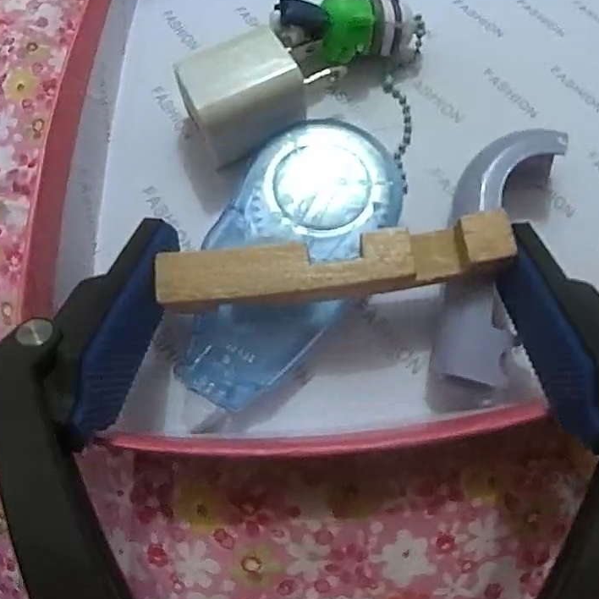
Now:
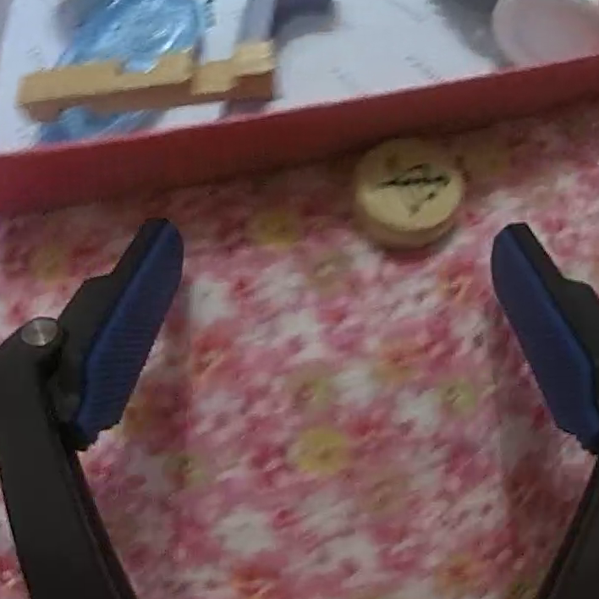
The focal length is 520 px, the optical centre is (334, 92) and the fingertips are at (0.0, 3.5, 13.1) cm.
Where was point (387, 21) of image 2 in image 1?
out of view
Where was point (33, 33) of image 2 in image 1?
[151, 158]
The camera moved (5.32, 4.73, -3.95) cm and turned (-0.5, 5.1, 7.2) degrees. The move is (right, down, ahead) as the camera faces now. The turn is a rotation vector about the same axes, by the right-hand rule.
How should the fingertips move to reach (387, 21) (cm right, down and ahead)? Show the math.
In image 1: out of view, so can't triangulate
Depth ≈ 18.5 cm
Right of the camera = (x - centre x) × depth / focal length = (387 - 334) × 18.5 / 520 = 1.9 cm
Down from the camera = (y - centre y) × depth / focal length = (21 - 92) × 18.5 / 520 = -2.5 cm
Offset = (right, down, depth) - fingertips = (1.9, -2.5, 18.5) - (0.0, 3.5, 13.1) = (1.9, -6.0, 5.4) cm
Would the fingertips close on that exact spot? no
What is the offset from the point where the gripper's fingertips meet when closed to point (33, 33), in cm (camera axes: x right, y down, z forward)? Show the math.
In image 1: (151, 158)
Lens distortion: too large to triangulate
Depth ≈ 17.4 cm
Right of the camera ≈ -11.5 cm
Down from the camera ≈ -2.3 cm
Offset = (right, down, depth) - fingertips = (-11.5, -2.3, 17.4) - (0.0, 3.5, 13.1) = (-11.5, -5.8, 4.3) cm
Would the fingertips close on that exact spot? no
